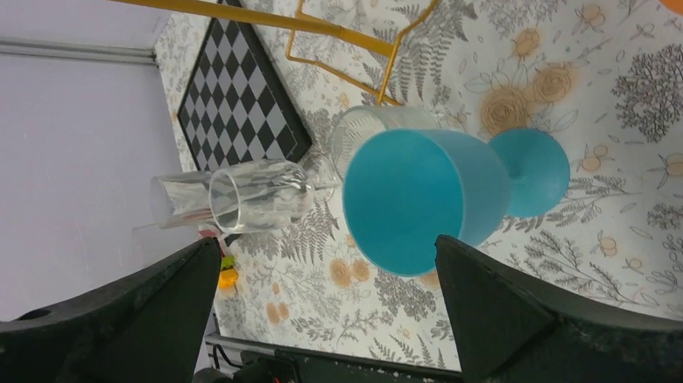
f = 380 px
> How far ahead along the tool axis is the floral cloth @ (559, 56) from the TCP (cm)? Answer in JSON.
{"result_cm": 18.0}
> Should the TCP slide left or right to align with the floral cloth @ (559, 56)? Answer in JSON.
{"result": "right"}
